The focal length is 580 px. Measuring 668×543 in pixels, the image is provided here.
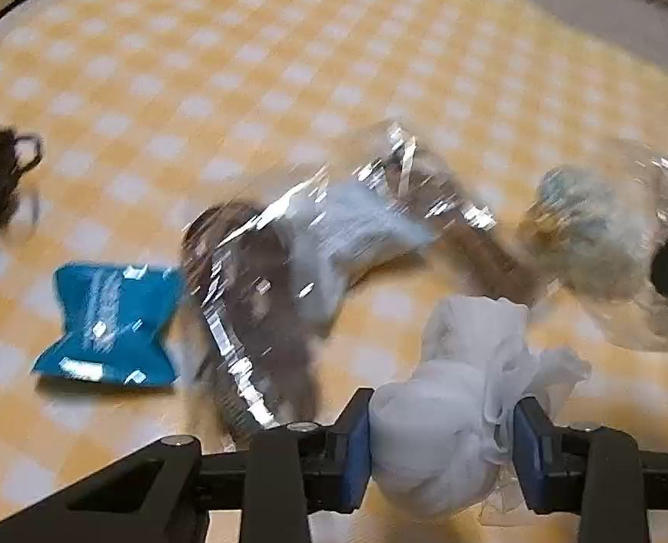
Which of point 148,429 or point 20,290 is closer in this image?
point 148,429

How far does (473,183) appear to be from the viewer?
0.378 m

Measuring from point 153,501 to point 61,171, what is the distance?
0.267 m

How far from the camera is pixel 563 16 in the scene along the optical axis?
596 mm

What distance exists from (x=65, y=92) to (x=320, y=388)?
0.825 feet

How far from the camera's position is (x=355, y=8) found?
1.574ft

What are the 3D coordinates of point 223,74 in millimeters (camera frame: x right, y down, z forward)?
(-81, -134, 379)

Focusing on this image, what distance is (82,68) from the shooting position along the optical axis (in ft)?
1.147

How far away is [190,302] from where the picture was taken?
25.5 cm

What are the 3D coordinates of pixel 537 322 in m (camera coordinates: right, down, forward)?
(0.116, 0.030, 0.314)

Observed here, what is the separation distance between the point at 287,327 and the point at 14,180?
0.532ft

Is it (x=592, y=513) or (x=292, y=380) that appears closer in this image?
(x=592, y=513)

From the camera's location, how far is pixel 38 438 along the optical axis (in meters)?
0.213

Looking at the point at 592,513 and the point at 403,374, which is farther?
the point at 403,374

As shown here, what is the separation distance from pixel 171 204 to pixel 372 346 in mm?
131

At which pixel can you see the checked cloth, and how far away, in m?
(307, 31), 0.439 m

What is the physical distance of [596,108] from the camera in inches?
18.88

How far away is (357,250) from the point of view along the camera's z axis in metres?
0.279
